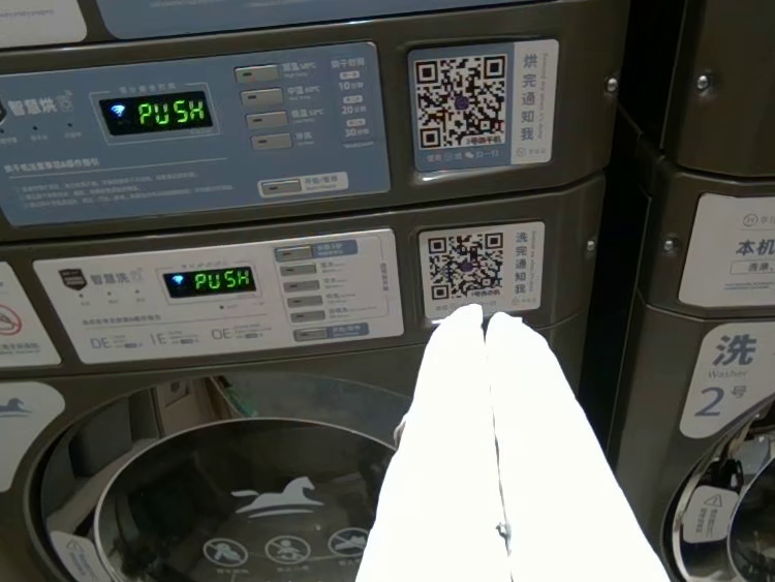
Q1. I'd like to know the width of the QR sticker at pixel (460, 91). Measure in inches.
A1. about 2.5 inches

